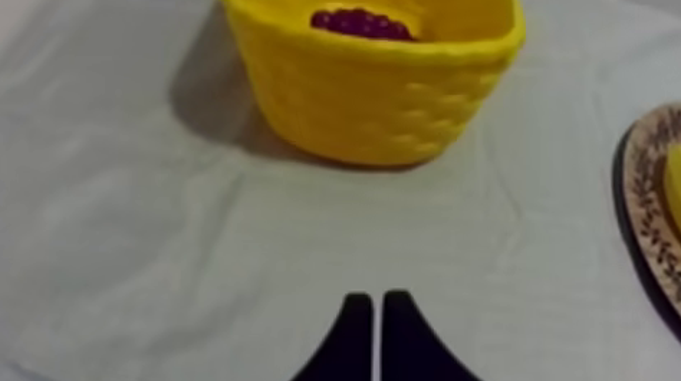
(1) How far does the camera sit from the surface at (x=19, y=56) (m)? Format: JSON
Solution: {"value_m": 0.454}
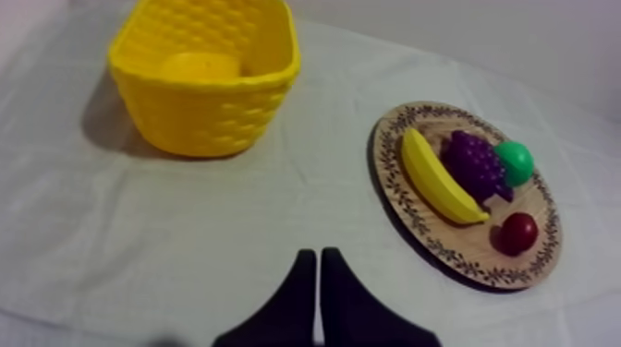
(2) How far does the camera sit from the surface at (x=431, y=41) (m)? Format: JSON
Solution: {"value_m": 0.678}
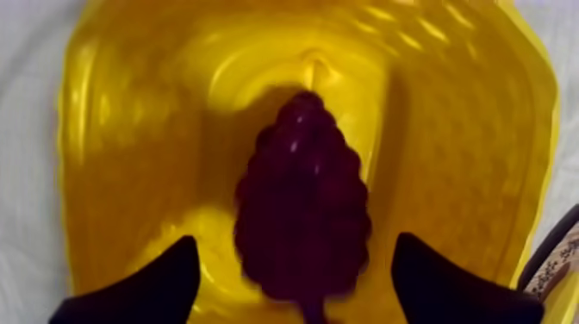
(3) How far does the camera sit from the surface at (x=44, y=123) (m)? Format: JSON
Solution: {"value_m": 0.213}
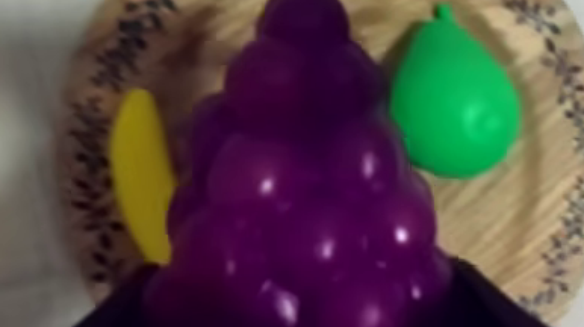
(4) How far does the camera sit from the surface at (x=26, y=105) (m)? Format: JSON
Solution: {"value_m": 0.312}
